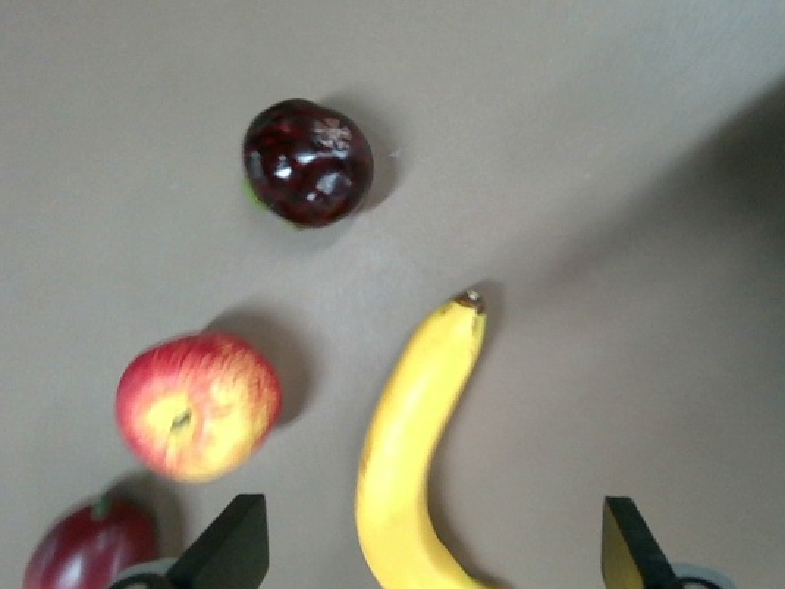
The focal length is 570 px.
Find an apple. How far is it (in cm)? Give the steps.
Position in the image: (198, 404)
Endpoints: (168, 342), (231, 469)
Size in pixels = sqrt((231 - 168)**2 + (469 - 342)**2) = 142 px
Actual size ~ 7.0 cm
Depth = focal length * actual size / size in pixels = 570 * 7.0 / 142 = 28.1 cm
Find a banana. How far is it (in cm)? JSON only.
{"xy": [414, 466], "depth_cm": 29.5}
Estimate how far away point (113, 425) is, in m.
0.344
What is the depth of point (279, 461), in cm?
34.0
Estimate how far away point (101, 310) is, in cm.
33.1
